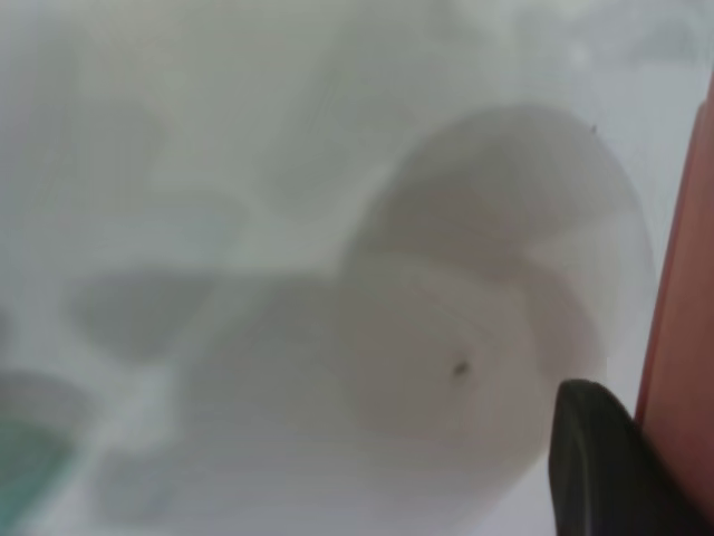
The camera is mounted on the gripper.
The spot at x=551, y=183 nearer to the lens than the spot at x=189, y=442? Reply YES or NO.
NO

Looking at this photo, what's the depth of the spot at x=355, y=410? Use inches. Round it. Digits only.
10

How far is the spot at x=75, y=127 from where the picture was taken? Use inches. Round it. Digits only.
9

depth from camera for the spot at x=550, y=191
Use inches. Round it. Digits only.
12

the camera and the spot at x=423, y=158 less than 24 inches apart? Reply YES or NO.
YES

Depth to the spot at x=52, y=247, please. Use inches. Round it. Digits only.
9

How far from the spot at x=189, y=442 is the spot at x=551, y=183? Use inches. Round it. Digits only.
7

